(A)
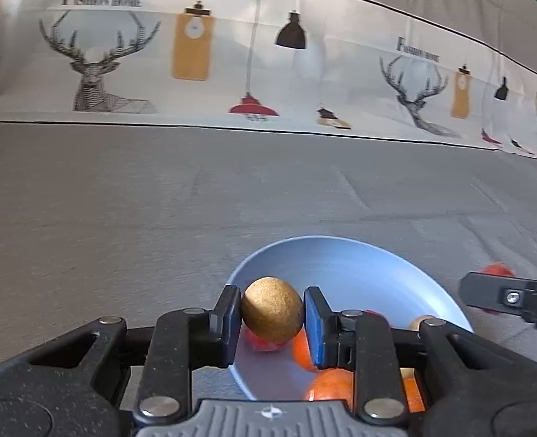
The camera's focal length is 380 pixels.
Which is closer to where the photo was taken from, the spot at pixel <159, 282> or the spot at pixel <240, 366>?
The spot at pixel <240, 366>

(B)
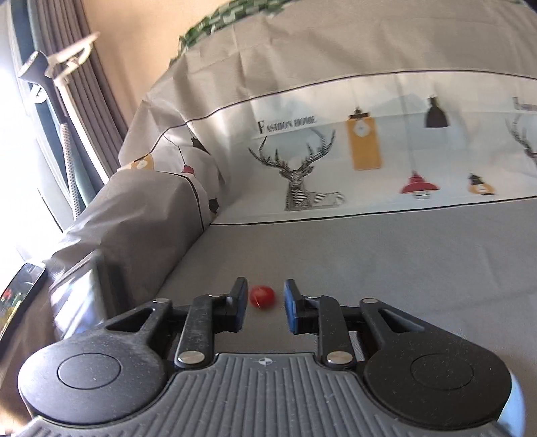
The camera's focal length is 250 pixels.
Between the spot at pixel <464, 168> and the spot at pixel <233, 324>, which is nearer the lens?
The spot at pixel <233, 324>

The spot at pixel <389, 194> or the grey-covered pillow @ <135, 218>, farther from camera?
The spot at pixel <389, 194>

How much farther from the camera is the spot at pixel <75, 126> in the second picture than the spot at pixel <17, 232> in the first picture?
12 inches

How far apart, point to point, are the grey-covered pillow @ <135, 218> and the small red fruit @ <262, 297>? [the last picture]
About 9 inches

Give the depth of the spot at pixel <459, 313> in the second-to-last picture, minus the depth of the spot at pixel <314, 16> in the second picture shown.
-4 inches

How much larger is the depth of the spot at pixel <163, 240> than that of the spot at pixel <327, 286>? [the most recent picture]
About 3 inches

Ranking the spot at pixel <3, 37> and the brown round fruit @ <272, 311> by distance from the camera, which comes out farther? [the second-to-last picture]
The spot at pixel <3, 37>

